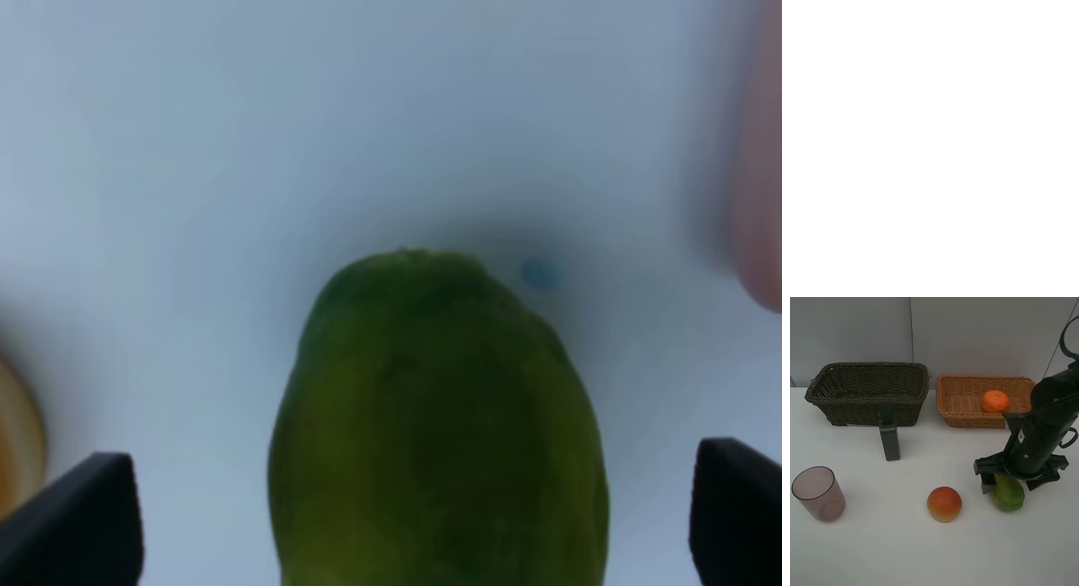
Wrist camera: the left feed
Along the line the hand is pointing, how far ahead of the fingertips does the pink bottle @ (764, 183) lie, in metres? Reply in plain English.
Only counting the approach direction, the pink bottle @ (764, 183) is forward of the fingertip plane by 0.048 m.
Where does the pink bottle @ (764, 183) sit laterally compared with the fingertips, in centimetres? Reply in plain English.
Lining my fingers up with the pink bottle @ (764, 183) takes a sideways move of 7.1 cm to the right.
